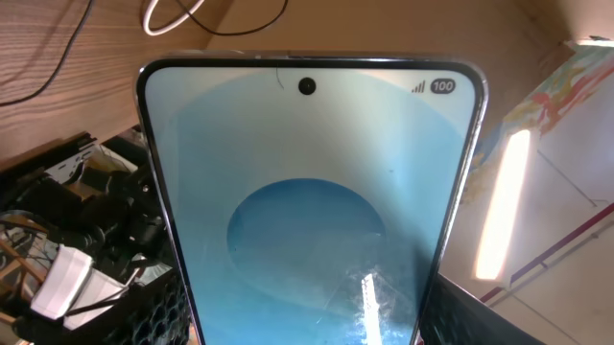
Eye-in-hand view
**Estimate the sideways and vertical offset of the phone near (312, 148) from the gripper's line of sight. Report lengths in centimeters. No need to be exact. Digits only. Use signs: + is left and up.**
[+0, +5]

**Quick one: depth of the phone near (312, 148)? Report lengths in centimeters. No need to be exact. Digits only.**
7

